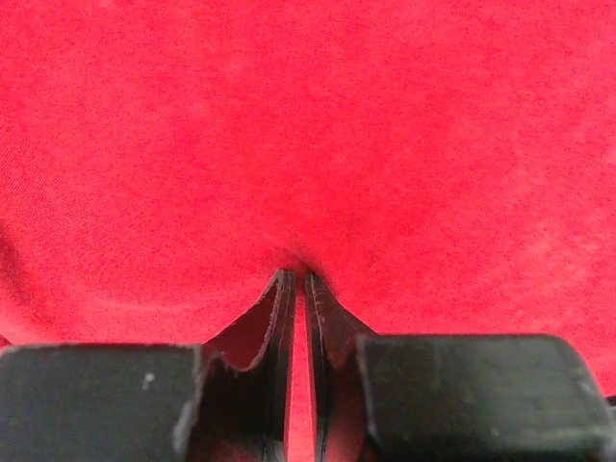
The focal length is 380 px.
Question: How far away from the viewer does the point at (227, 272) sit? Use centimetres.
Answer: 14cm

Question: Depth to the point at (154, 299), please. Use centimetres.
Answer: 16cm

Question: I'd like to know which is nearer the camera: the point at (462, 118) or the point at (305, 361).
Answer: The point at (462, 118)

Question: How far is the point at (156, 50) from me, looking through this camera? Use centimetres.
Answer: 10cm

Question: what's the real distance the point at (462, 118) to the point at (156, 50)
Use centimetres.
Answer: 9cm

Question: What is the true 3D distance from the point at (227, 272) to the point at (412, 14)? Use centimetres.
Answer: 10cm

